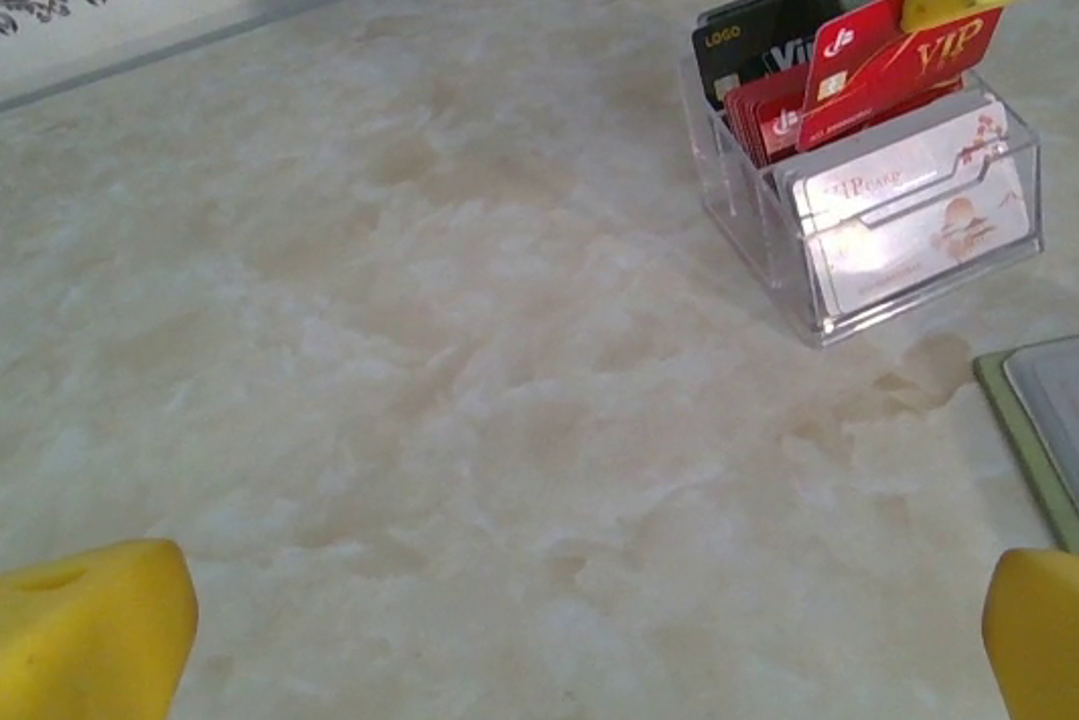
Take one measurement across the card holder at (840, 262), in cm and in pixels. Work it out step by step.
True span ≈ 13.5 cm
Edges: (704, 201), (1039, 201)
Span in pixels = 1039 - 704 = 335 px
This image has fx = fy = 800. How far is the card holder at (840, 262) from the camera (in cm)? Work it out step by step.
Depth = focal length × true span / span in pixels = 800 × 13.5 / 335 = 32.2 cm
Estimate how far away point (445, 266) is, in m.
0.367
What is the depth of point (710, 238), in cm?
35.1
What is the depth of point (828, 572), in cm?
25.1
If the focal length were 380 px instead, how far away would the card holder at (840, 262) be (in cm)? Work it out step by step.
Depth = focal length × true span / span in pixels = 380 × 13.5 / 335 = 15.3 cm
